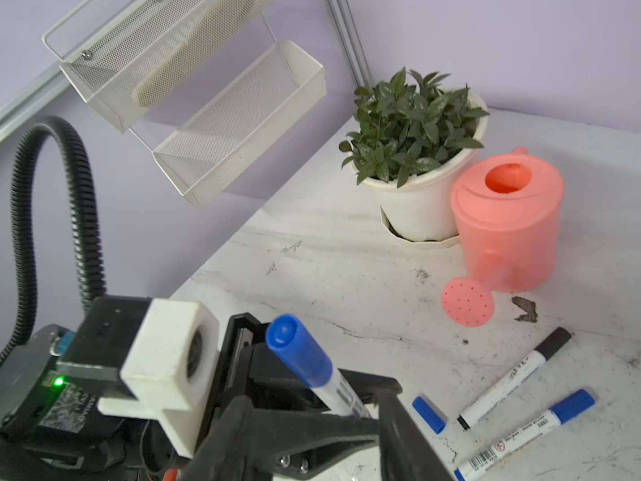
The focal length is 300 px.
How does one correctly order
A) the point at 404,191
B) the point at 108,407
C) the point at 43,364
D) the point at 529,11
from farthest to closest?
the point at 529,11 → the point at 404,191 → the point at 43,364 → the point at 108,407

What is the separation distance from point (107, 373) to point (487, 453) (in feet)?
1.06

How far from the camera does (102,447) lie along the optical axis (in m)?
0.17

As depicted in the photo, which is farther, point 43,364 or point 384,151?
point 384,151

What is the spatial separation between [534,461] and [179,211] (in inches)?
26.46

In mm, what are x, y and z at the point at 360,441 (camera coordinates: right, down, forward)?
(20, 96, 154)

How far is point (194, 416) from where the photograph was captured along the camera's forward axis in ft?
0.47

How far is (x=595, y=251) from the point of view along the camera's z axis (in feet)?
1.14

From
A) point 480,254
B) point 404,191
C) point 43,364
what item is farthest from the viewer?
point 404,191

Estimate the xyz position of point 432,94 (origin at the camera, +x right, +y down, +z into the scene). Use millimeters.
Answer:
(129, -158, 351)

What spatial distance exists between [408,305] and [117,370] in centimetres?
36.4

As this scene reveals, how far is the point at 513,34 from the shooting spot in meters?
0.44

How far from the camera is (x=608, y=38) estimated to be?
36.1 centimetres

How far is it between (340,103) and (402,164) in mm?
518

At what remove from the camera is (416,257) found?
0.45 m

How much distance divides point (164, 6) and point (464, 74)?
0.52 metres

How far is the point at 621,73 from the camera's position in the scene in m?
0.37

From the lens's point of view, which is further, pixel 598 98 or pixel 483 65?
pixel 483 65

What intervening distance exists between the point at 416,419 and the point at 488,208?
0.22 metres

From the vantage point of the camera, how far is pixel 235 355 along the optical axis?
18.2 centimetres

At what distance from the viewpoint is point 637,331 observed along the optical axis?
0.968 ft

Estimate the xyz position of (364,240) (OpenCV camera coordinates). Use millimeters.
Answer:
(72, -1, 509)
